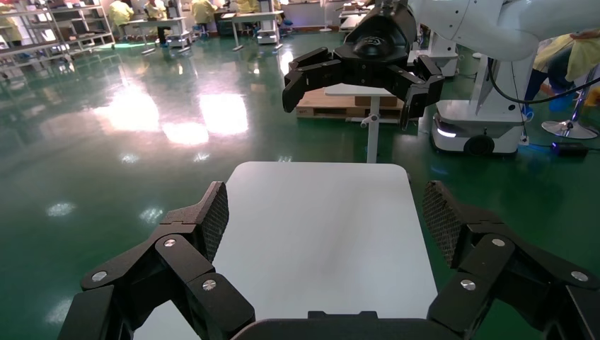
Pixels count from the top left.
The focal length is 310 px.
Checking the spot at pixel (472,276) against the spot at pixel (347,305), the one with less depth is the spot at pixel (472,276).
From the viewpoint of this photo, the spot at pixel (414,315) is 53 centimetres away.
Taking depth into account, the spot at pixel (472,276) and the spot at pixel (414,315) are 52 centimetres apart.
